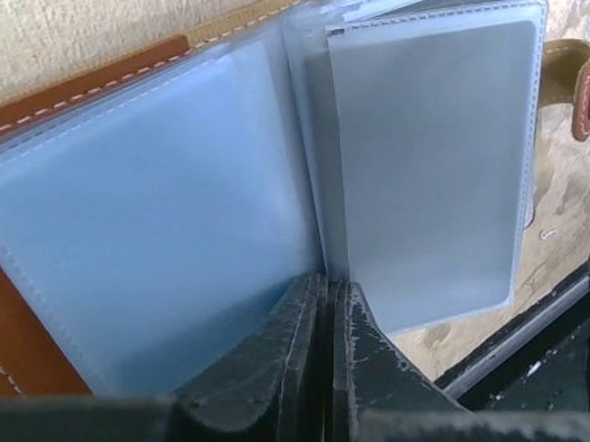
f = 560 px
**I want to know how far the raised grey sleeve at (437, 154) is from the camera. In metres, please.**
0.133 metres

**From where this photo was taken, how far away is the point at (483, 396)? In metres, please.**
0.238 metres

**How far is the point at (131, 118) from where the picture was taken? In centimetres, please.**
10.2 centimetres

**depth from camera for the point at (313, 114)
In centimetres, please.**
12.0 centimetres

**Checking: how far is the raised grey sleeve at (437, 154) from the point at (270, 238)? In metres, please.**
0.045 metres

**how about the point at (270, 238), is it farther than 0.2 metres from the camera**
No

